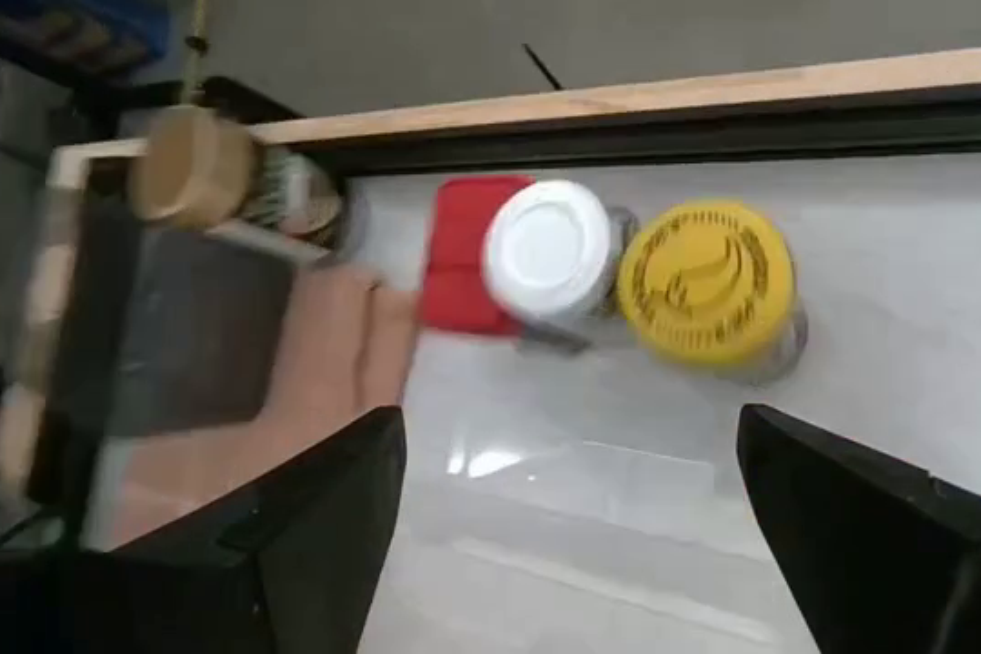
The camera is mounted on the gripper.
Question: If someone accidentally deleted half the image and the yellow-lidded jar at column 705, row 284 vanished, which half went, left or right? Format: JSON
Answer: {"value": "right"}

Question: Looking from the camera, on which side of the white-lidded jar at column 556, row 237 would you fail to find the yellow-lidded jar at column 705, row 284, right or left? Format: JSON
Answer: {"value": "left"}

